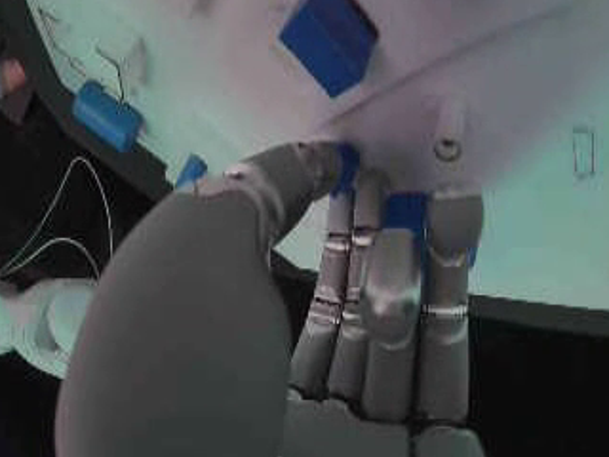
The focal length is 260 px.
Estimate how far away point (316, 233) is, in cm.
23.7
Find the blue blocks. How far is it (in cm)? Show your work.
Location: (330, 33)
Endpoints: (299, 0), (367, 75)
Apparent size = sqrt((367 - 299)**2 + (75 - 0)**2) = 101 px
Real size ~ 2.2 cm
Depth = focal length * real size / apparent size = 260 * 2.2 / 101 = 5.7 cm
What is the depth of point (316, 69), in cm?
6.1
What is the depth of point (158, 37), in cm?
11.0
